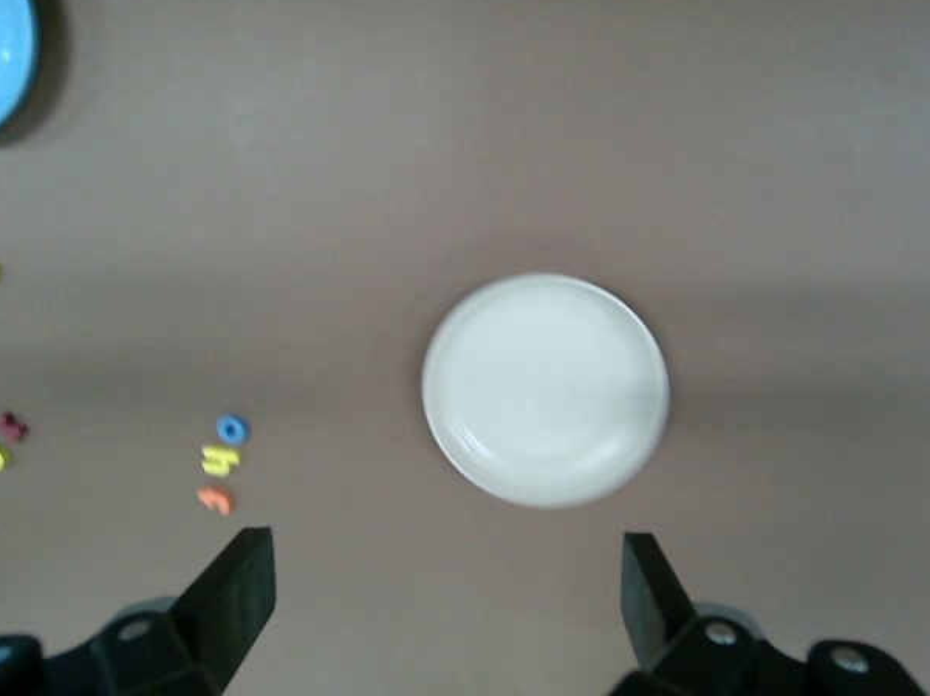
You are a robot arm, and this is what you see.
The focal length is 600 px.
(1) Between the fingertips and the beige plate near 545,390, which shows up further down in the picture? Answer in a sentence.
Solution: The fingertips are further down in the picture.
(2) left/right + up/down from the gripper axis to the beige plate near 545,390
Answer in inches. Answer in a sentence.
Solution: The sideways and vertical offset from the gripper's axis to the beige plate near 545,390 is 2.3 in to the right and 1.4 in down.
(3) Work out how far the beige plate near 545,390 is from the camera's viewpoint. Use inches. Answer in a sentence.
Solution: In this image, the depth of the beige plate near 545,390 is roughly 20.2 in.
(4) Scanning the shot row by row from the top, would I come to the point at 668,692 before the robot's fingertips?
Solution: No.
